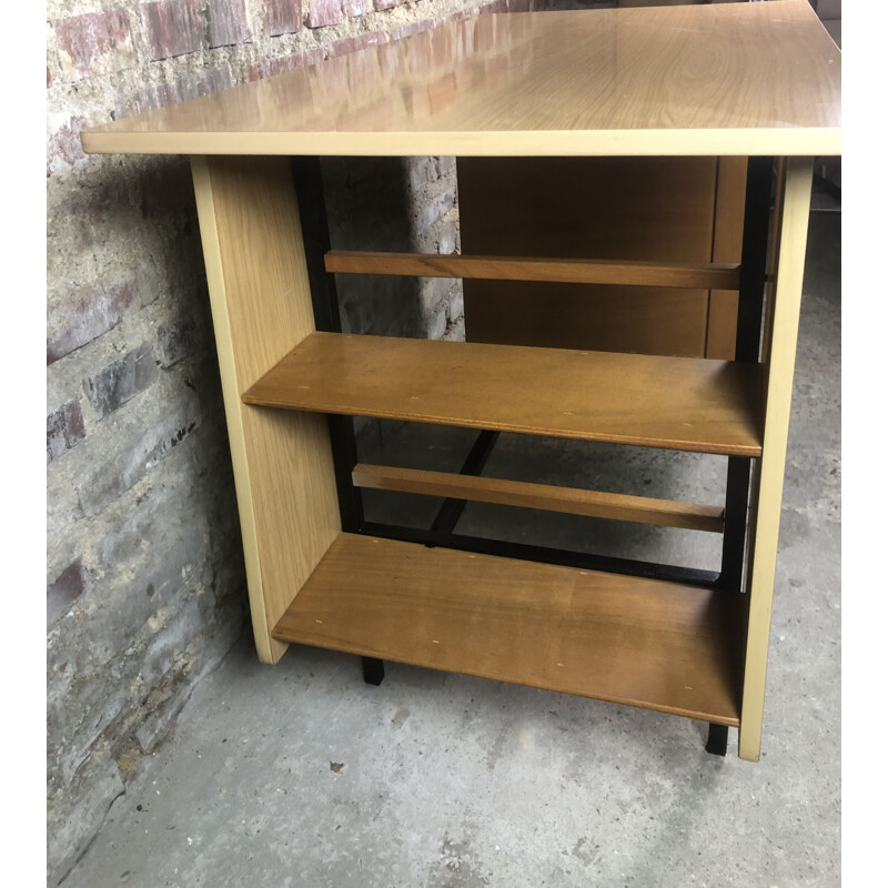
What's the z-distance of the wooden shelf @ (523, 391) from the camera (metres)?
Approximately 1.56m.

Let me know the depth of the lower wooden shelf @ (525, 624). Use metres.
Around 1.69m.

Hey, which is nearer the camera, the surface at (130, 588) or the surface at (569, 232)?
The surface at (130, 588) is the nearer one.

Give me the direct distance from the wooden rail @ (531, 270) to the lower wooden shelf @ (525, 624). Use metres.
It comes to 0.44m.

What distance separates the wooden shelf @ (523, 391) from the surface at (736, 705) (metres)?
Estimated: 0.44m.

